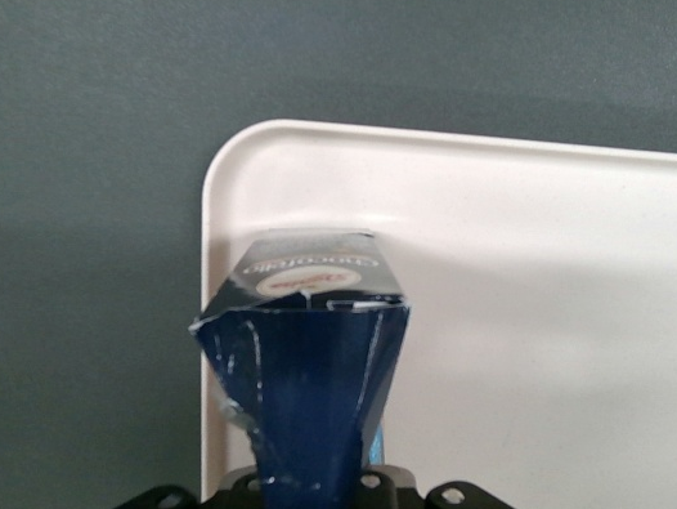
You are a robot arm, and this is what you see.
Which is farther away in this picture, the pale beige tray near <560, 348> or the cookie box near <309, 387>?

The pale beige tray.

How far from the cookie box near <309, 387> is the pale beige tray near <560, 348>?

15.6 cm.

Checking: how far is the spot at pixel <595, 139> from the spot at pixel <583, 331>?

8.1 cm.

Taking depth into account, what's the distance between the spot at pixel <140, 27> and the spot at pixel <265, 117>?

5.7 cm.

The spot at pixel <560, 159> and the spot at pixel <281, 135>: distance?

11.3 cm.

